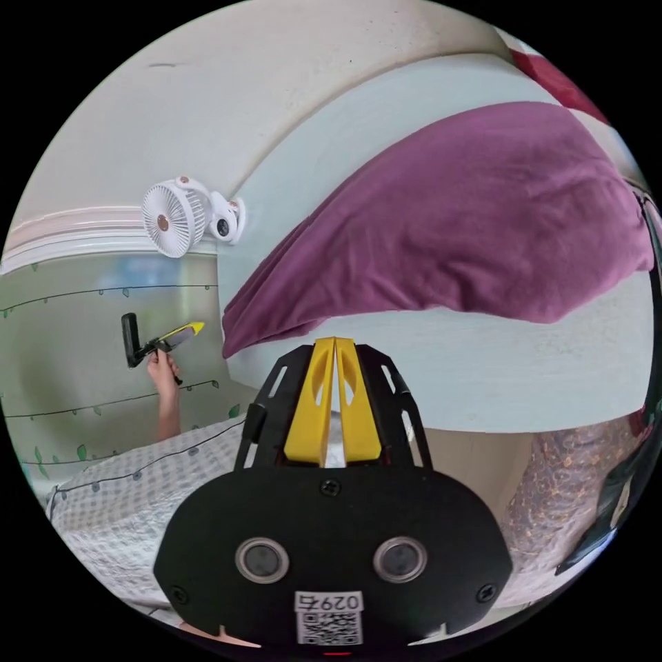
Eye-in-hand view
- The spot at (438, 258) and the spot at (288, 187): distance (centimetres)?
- It comes to 36.1 centimetres.
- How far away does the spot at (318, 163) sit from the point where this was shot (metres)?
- I'd say 0.288 metres.
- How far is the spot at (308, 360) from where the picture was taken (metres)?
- Depth: 0.099 metres.
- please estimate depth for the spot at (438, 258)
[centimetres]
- The spot at (438, 258) sits about 18.8 centimetres away.
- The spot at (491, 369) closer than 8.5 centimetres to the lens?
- no
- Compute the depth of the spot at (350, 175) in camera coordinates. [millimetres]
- That's 232 millimetres.
